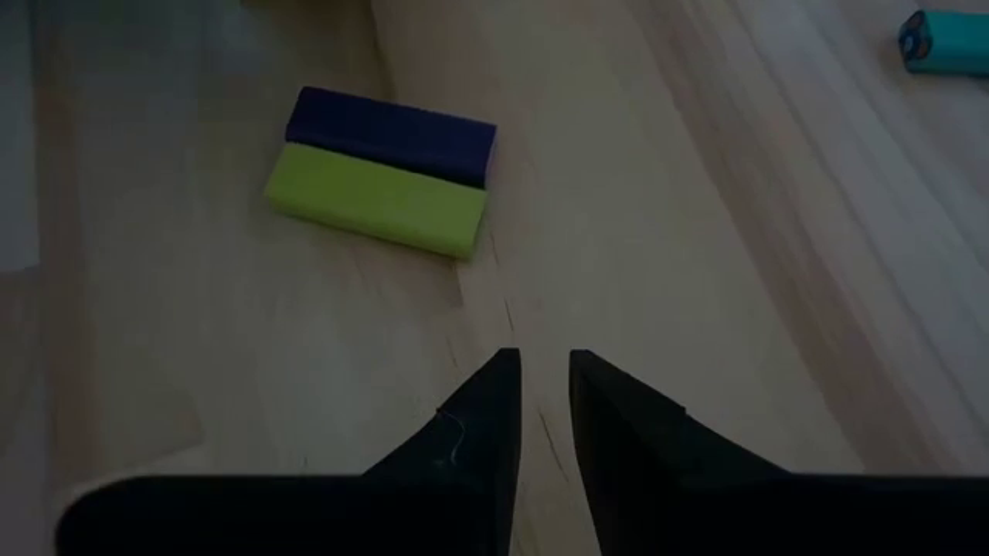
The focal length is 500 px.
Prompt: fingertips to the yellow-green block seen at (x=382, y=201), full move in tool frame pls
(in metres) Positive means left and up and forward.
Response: [0.051, 0.021, 0.078]

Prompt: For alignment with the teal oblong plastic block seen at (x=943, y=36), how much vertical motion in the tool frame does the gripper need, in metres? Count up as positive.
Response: 0.080

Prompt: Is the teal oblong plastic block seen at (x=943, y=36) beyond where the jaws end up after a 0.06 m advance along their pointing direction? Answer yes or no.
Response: Yes

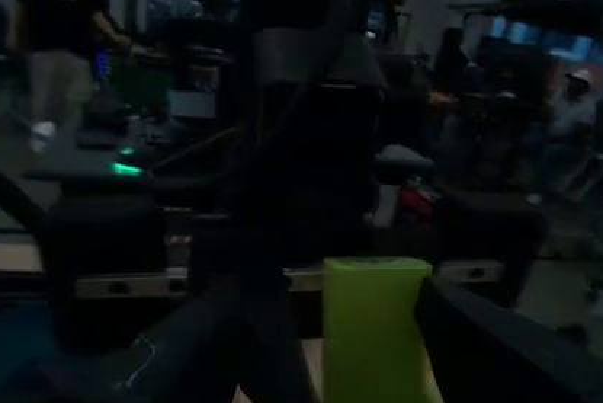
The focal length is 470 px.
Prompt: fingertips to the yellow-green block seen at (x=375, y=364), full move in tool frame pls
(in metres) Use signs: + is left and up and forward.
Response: [-0.009, -0.012, -0.008]

